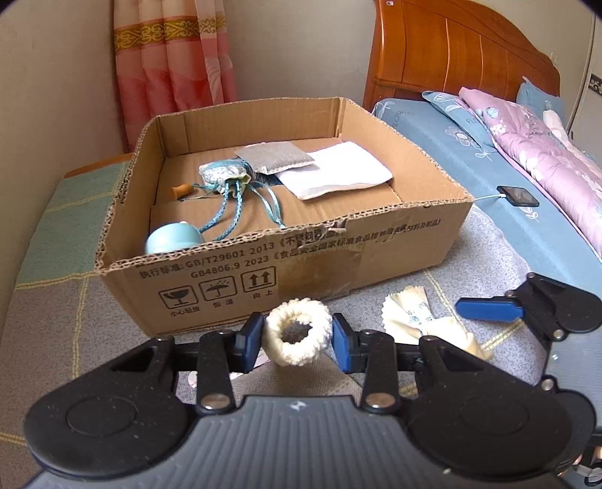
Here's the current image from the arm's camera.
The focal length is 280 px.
**Question:** Check whether the distance from the camera to point (298,151) exceeds 0.2 metres. Answer yes or no.
**Answer:** Yes

**Question:** For point (306,146) and point (205,69), which is farther from the camera?
**Answer:** Point (205,69)

**Question:** Which has the larger depth value, point (146,351) or point (453,152)?
**Answer:** Point (453,152)

